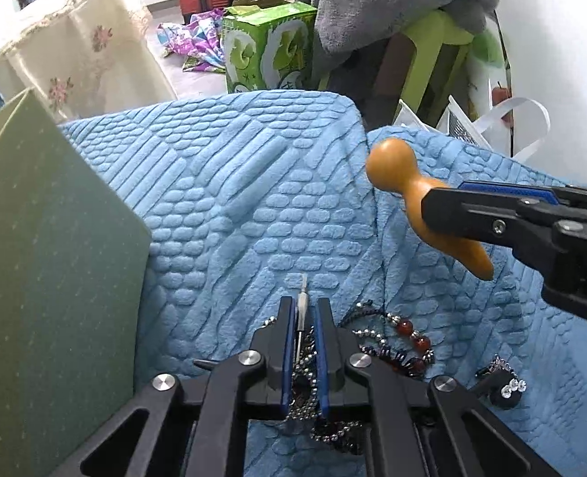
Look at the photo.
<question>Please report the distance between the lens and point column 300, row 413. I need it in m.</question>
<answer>0.102 m.</answer>
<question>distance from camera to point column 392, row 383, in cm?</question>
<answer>6.5 cm.</answer>
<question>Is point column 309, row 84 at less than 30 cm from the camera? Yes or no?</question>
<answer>No.</answer>
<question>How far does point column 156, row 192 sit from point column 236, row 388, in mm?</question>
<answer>137 mm.</answer>
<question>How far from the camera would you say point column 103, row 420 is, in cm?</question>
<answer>7.7 cm.</answer>
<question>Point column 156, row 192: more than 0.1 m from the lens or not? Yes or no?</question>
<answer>Yes.</answer>
